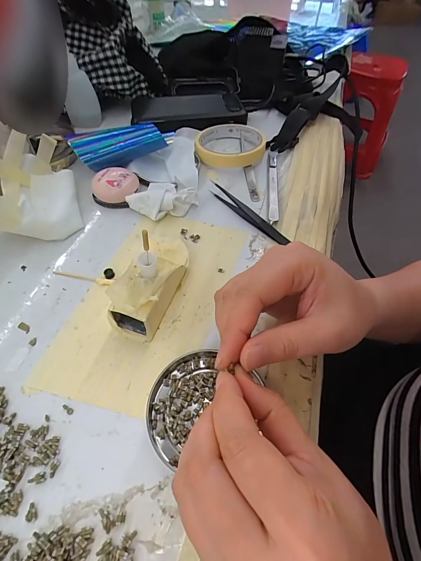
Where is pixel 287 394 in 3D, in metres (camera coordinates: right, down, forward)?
(0.054, 0.080, 0.212)

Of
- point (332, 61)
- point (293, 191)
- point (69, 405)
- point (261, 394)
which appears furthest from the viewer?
point (332, 61)

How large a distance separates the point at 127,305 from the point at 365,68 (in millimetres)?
1839

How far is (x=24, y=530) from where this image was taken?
0.166m

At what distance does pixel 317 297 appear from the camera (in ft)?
0.586

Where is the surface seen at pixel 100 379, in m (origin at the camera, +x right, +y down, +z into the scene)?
(-0.078, 0.071, 0.216)

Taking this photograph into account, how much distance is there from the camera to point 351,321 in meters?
0.176

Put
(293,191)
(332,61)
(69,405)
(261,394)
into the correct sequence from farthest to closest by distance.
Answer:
(332,61)
(293,191)
(69,405)
(261,394)

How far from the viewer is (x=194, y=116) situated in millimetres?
408

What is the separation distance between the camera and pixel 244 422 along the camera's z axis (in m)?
0.128

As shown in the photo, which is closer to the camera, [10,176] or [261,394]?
[261,394]

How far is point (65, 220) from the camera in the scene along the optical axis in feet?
0.974

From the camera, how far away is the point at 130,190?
12.52 inches

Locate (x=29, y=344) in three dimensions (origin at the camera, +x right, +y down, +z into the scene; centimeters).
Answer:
(-13.8, 4.9, 22.9)

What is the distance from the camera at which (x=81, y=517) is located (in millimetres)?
170

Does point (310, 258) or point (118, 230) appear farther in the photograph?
point (118, 230)

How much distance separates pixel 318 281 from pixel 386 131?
1.880 meters

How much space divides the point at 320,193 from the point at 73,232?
0.879ft

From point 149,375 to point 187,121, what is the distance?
0.341 metres

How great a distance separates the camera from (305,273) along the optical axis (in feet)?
0.573

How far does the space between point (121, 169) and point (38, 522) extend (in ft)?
1.002

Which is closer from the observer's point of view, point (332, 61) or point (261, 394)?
point (261, 394)

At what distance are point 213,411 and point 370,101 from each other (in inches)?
73.59
